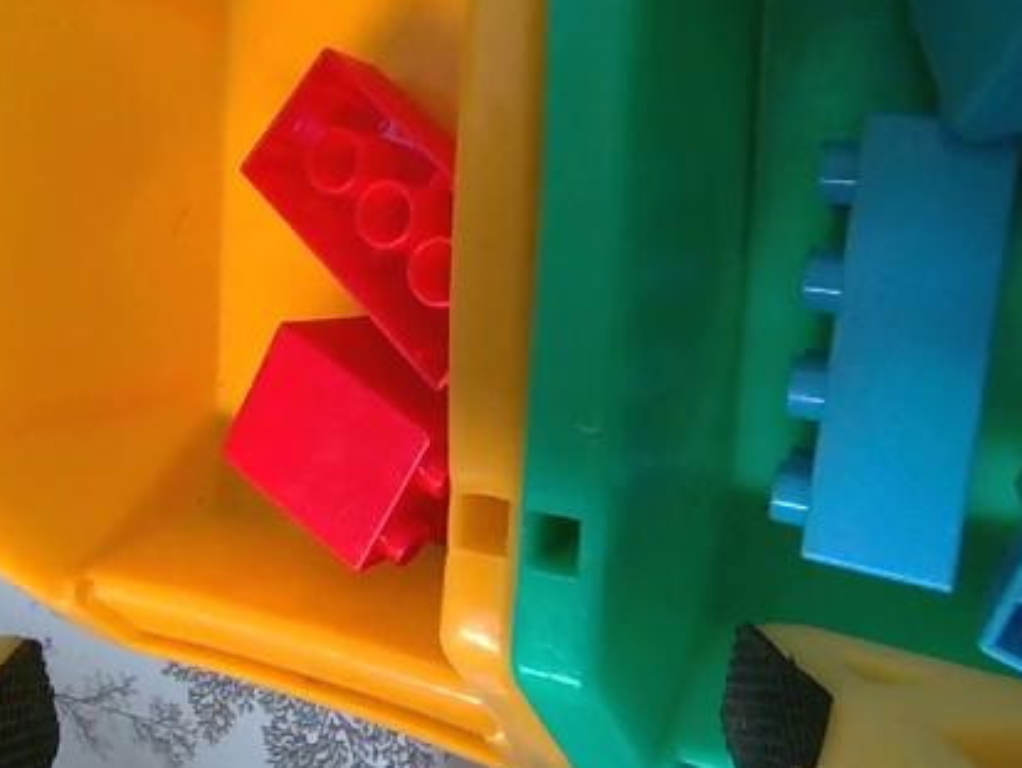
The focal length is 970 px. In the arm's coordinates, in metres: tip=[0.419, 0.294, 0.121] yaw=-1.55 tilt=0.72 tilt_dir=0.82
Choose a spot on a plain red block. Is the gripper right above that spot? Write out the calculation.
Plain red block: pixel (339, 430)
Where the gripper would land: (497, 614)
Error right in the image: about -0.053 m
Error up in the image: about 0.016 m
Image right, in the arm's axes = (cos(yaw), sin(yaw)) = (cos(-1.55), sin(-1.55)) = (0.021, -1.000)
Image up, in the arm's axes = (-sin(yaw), cos(yaw)) = (1.000, 0.021)
Move = error right * image right + error up * image up = -0.053 * (0.021, -1.000) + 0.016 * (1.000, 0.021) = (0.015, 0.053) m
New position = tip + move = (0.419, 0.294) + (0.015, 0.053) = (0.434, 0.347) m
Distance to move = sqrt(0.015^2 + 0.053^2) = 0.055 m
Lined up (within 0.02 m)? 0.055 >= 0.02, so no
